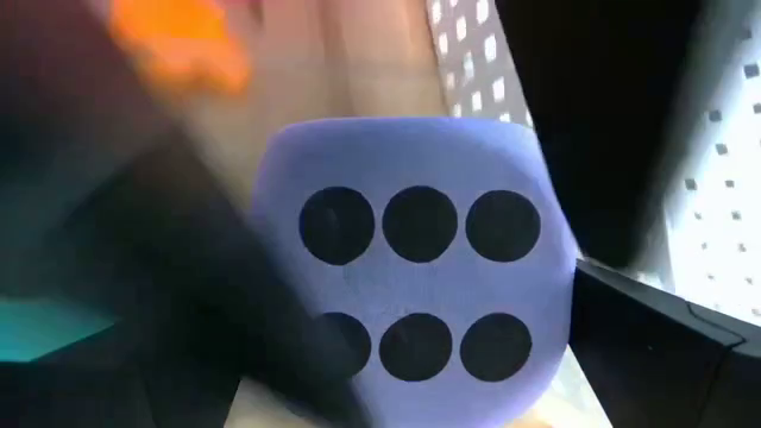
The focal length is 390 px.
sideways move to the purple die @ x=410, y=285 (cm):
0.3 left
